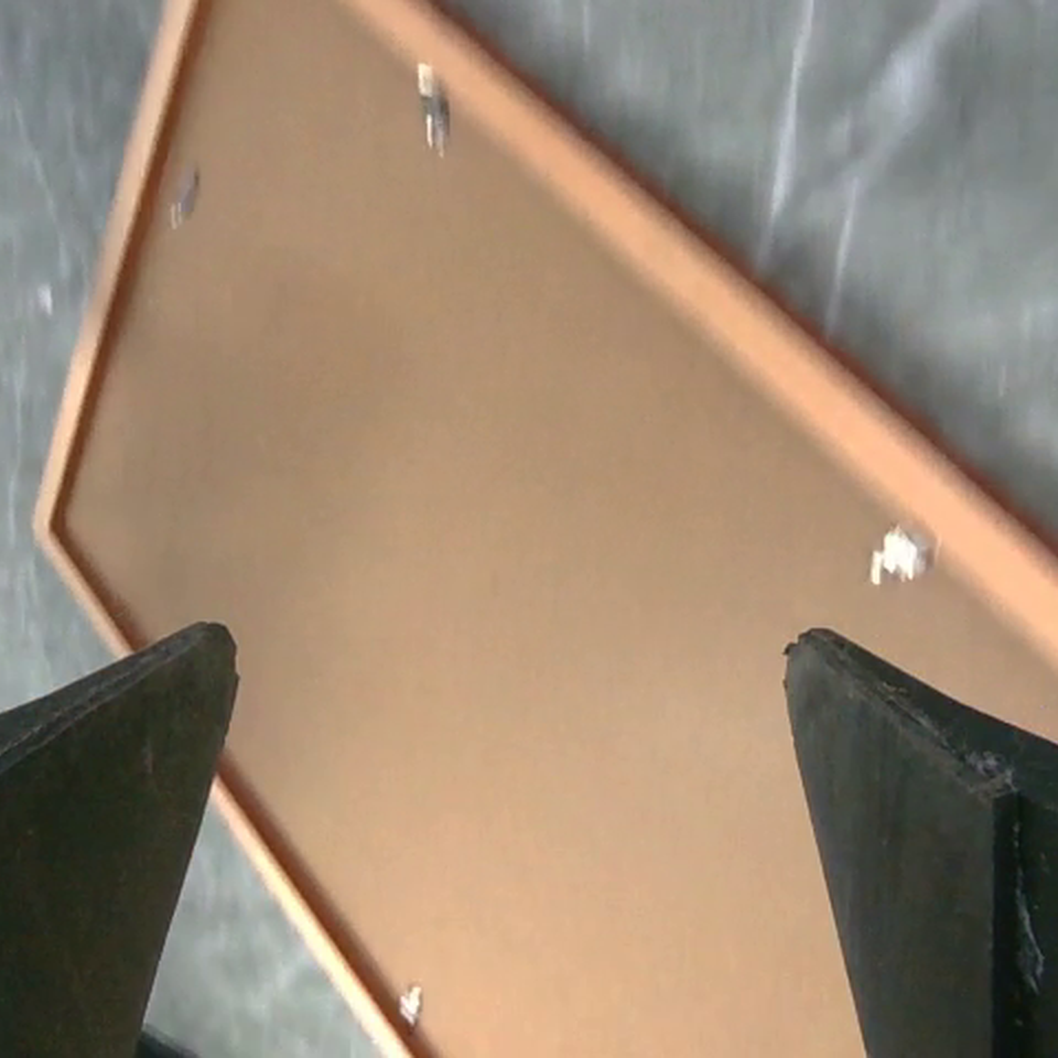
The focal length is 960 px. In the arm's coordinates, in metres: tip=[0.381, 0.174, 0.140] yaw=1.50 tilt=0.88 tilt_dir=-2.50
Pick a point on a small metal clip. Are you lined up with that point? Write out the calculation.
Small metal clip: at (435, 104)
Going straight down, the gripper lands at: (840, 499)
Gap right in the picture ≈ -0.134 m
Gap up in the picture ≈ 0.109 m
Picture right, in the arm's axes = (cos(yaw), sin(yaw)) = (cos(1.50), sin(1.50)) = (0.071, 0.997)
Picture up, in the arm's axes = (-sin(yaw), cos(yaw)) = (-0.997, 0.071)
Move = gap right * picture right + gap up * picture up = -0.134 * (0.071, 0.997) + 0.109 * (-0.997, 0.071) = (-0.118, -0.126) m
Target = tip + move = (0.381, 0.174) + (-0.118, -0.126) = (0.263, 0.048) m
Length of the move = sqrt((-0.118)^2 + (-0.126)^2) = 0.173 m
Lined up (within 0.02 m)? 0.173 >= 0.02, so no
